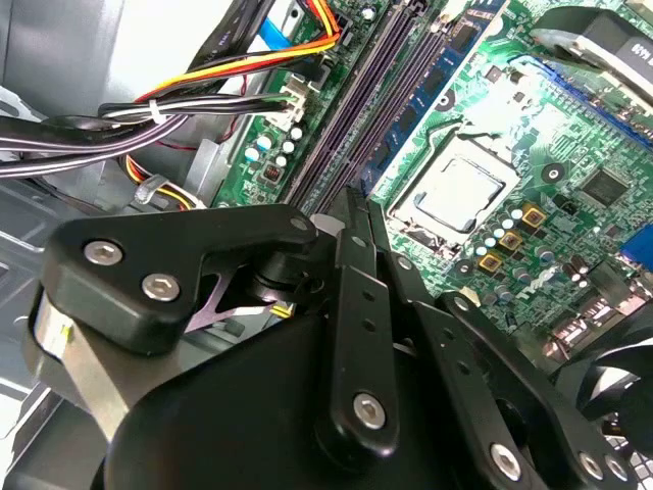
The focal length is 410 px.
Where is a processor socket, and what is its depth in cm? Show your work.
Location: (463, 183)
Endpoints: (430, 233), (483, 148)
Span in the image = √((483 − 430)² + (233 − 148)²) = 100 px
True span ≈ 5.6 cm
Distance from the camera = focal length × true span / span in the image = 410 × 5.6 / 100 = 23.0 cm
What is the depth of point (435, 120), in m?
0.211
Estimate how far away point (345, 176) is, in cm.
22.7
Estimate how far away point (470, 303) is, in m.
0.126
